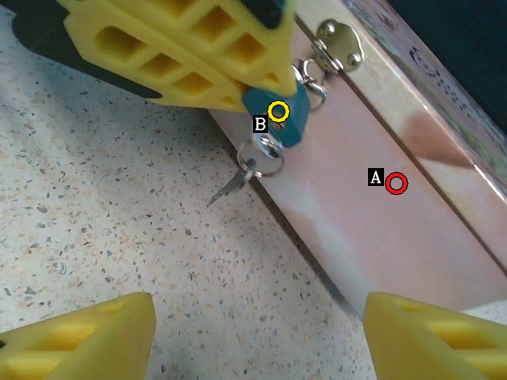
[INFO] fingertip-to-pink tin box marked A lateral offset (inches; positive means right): 2.3
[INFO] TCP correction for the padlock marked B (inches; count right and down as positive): (0.2, -2.0)
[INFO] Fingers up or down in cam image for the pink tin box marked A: up
